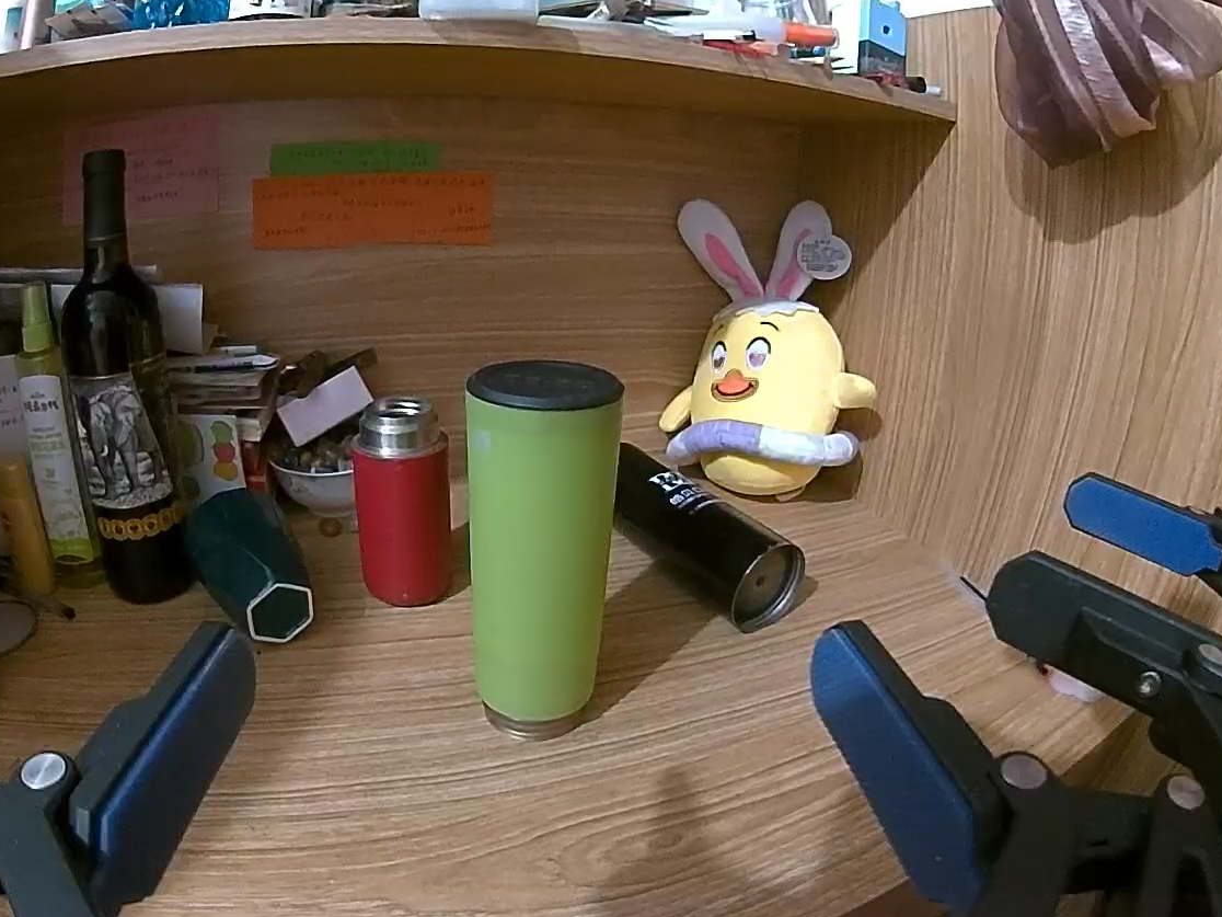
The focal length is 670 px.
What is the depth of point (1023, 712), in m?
0.303
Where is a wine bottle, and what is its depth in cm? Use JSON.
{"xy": [111, 333], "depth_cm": 34.1}
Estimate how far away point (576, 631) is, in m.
0.297
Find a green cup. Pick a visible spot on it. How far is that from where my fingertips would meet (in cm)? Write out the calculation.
Where the fingertips would meet: at (531, 613), depth ≈ 13.1 cm
Green cup: at (543, 423), depth ≈ 25.3 cm
Ahead = object depth - fingertip depth = 25.3 - 13.1 = 12.2 cm
Right of the fingertips ≈ 0.4 cm
Down from the fingertips ≈ -4.0 cm
Distance = sqrt(ahead^2 + right^2 + down^2) = sqrt(12.2^2 + 0.4^2 + (-4.0)^2) = 12.8 cm
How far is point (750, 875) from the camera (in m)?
0.232
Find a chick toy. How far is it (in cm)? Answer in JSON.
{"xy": [762, 403], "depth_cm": 54.1}
